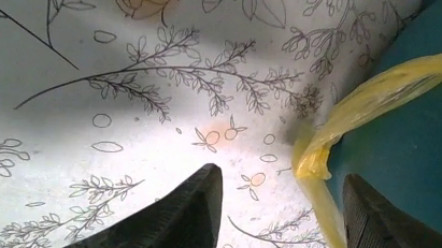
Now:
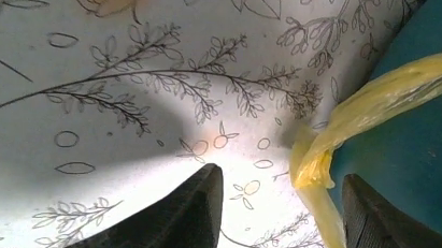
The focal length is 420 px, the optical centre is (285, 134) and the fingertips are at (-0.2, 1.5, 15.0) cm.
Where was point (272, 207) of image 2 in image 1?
[276, 200]
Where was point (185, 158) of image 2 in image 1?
[199, 146]
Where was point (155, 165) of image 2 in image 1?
[173, 150]
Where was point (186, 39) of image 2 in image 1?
[204, 41]
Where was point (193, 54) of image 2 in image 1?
[209, 54]
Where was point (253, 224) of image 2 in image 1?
[258, 215]
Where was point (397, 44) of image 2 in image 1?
[389, 54]
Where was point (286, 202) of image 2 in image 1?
[289, 197]
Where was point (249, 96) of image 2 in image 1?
[257, 94]
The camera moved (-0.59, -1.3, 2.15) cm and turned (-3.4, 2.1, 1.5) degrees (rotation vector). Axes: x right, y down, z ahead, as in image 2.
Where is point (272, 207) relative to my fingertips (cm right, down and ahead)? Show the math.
Match in image 1: (276, 200)
Lens distortion: small
With the camera's turn undone = (276, 200) rotated by (3.4, -2.1, -1.5) degrees = (262, 175)
Parallax in y = 175 - 207 = -32 px
Pixels from centre = 175 - 134 = 41 px
Depth = (focal length · move down - pixels from centre · move ahead) / parallax = (420 · (-1.3) - 41 · 2.15) / (-32) = (-546 - 88.15) / (-32) = -634.15 / (-32) = 19.8 cm
Right of the camera = (x - centre x) · depth / focal length = (272 - 285) · 19.8 / 420 = -0.6 cm
Down from the camera = (y - centre y) · depth / focal length = (207 - 134) · 19.8 / 420 = 3.4 cm
From the fingertips = (right, down, depth) - fingertips = (-0.6, 3.4, 19.8) - (-0.2, 1.5, 15.0) = (-0.4, 1.9, 4.8) cm
Between the fingers? no
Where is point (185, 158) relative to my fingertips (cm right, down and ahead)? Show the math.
Match in image 1: (199, 146)
Lens distortion: small
With the camera's turn undone = (199, 146) rotated by (3.4, -2.1, -1.5) degrees = (183, 124)
Parallax in y = 124 - 158 = -34 px
Pixels from centre = 124 - 134 = -10 px
Depth = (focal length · move down - pixels from centre · move ahead) / parallax = (420 · (-1.3) - (-10) · 2.15) / (-34) = (-546 - (-21.5)) / (-34) = -524.5 / (-34) = 15.4 cm
Right of the camera = (x - centre x) · depth / focal length = (185 - 285) · 15.4 / 420 = -3.7 cm
Down from the camera = (y - centre y) · depth / focal length = (158 - 134) · 15.4 / 420 = 0.9 cm
From the fingertips = (right, down, depth) - fingertips = (-3.7, 0.9, 15.4) - (-0.2, 1.5, 15.0) = (-3.5, -0.6, 0.4) cm
Between the fingers? maybe
